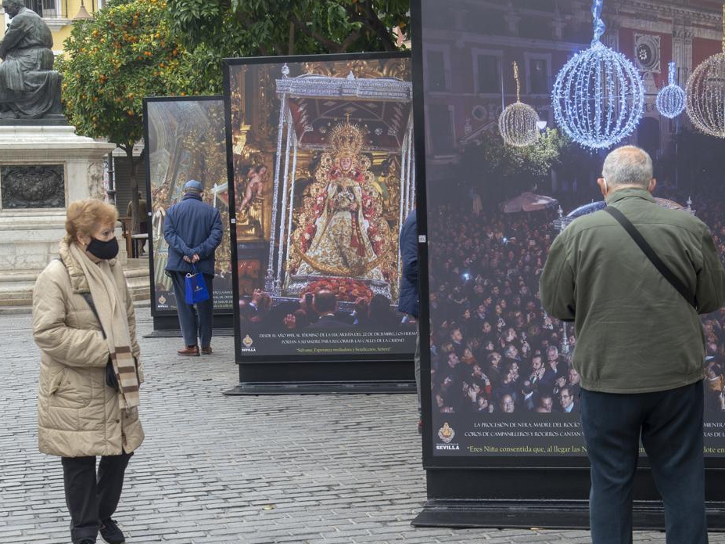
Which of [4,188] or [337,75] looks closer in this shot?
[337,75]

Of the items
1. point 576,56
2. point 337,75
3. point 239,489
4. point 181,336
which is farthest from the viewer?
point 181,336

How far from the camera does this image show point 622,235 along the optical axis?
192 inches

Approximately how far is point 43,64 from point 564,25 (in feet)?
54.7

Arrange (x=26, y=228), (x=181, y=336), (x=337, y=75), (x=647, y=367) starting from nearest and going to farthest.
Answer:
(x=647, y=367) → (x=337, y=75) → (x=181, y=336) → (x=26, y=228)

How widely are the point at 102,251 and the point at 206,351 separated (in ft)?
26.7

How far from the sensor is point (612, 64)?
6193mm

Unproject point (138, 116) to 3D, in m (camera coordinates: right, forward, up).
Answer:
(-5.93, 35.15, 4.11)

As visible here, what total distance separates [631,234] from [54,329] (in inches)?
100

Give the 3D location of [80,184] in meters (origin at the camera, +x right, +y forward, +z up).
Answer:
(-4.38, 20.72, 1.36)

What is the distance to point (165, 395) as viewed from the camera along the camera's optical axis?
11.2m

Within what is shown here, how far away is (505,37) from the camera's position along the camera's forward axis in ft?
20.7

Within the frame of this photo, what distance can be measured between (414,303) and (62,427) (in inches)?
137

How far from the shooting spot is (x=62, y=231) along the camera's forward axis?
65.6ft

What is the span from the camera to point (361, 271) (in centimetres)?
1086

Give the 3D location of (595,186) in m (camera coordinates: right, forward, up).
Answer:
(1.12, 6.31, 0.41)

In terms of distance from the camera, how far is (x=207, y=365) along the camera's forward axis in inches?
519

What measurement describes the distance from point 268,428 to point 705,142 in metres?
4.41

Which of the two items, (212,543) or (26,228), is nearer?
(212,543)

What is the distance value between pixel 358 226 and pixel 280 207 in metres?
0.68

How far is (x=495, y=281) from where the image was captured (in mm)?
6462

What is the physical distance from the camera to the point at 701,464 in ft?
16.4

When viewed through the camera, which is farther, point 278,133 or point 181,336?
point 181,336
